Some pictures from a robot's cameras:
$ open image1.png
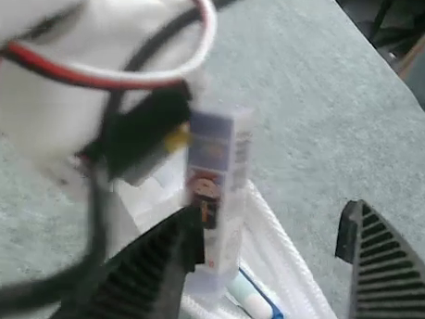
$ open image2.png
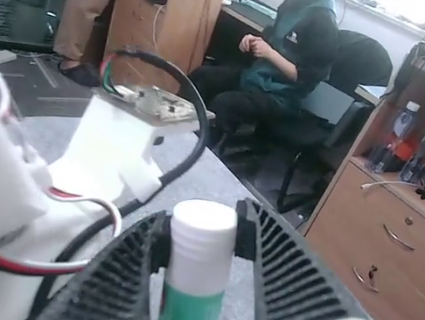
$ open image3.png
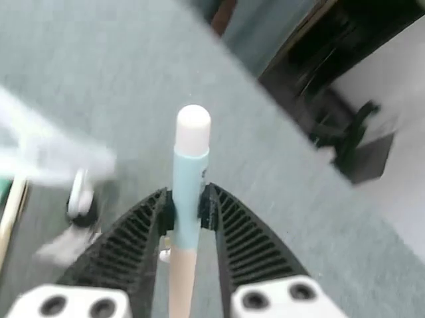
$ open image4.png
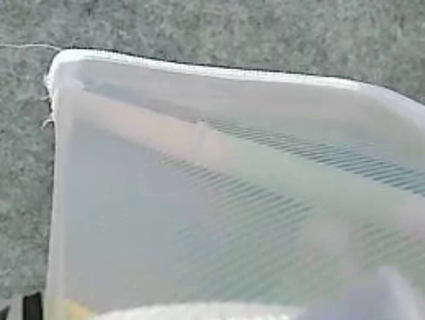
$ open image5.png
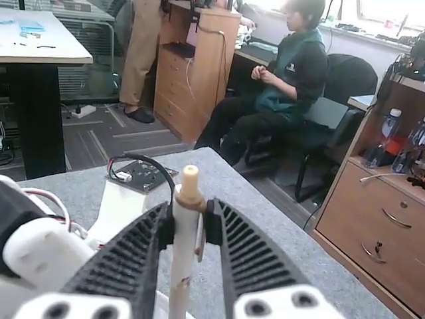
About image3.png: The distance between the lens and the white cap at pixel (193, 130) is 113 mm.
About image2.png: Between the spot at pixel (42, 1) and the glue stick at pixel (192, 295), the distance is 2178 mm.
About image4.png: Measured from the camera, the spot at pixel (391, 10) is 324 mm away.
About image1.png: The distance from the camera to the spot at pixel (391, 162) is 436 mm.
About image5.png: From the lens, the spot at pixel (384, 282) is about 1092 mm away.
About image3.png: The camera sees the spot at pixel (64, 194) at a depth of 328 mm.
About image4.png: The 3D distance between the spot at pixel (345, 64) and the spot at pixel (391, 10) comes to 31 mm.
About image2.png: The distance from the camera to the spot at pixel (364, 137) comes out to 1082 mm.
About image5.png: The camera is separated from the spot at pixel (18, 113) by 1108 mm.
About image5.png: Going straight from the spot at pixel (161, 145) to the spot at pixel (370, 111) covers 1179 mm.
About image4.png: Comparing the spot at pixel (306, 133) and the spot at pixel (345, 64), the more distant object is the spot at pixel (345, 64).
